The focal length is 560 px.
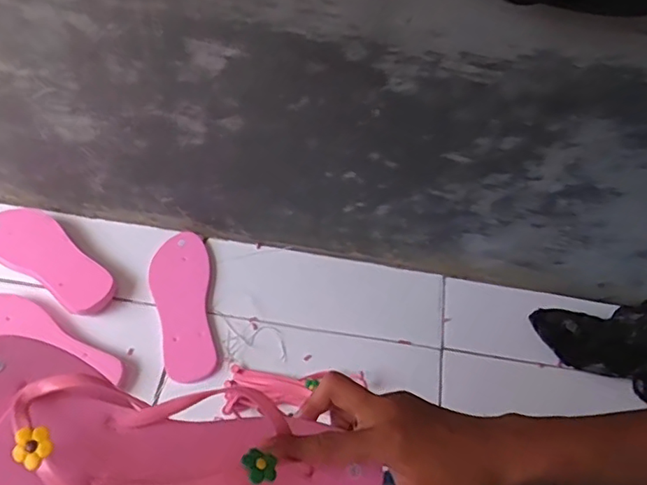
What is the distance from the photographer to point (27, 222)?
0.860 m

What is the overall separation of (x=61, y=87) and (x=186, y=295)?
0.343m

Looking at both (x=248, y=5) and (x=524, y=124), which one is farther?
(x=524, y=124)

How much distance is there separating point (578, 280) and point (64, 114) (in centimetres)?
77.3

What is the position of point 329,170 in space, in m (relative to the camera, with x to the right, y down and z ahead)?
(0.008, -0.096, 0.741)

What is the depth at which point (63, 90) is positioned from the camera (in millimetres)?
698

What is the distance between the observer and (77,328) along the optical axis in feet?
2.702

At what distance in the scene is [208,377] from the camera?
2.595ft

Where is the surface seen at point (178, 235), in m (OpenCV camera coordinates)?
(-0.239, -0.012, 0.909)

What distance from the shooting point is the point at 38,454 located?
325 mm

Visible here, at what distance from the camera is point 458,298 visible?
876mm

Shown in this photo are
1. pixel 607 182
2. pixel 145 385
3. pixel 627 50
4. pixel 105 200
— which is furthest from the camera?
pixel 105 200

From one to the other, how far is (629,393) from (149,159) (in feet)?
2.449

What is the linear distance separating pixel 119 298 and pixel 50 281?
10.1cm

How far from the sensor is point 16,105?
736 mm

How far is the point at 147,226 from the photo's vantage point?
914 millimetres

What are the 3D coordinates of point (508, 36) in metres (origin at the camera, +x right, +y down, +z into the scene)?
(0.177, -0.198, 0.537)

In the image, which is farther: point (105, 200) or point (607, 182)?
point (105, 200)

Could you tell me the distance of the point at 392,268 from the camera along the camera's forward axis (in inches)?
35.34

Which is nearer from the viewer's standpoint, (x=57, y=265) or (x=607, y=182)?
(x=607, y=182)

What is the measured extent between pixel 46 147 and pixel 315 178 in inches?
15.63

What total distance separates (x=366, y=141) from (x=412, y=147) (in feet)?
0.184

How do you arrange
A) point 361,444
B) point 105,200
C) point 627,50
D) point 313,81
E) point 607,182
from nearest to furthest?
1. point 361,444
2. point 627,50
3. point 313,81
4. point 607,182
5. point 105,200
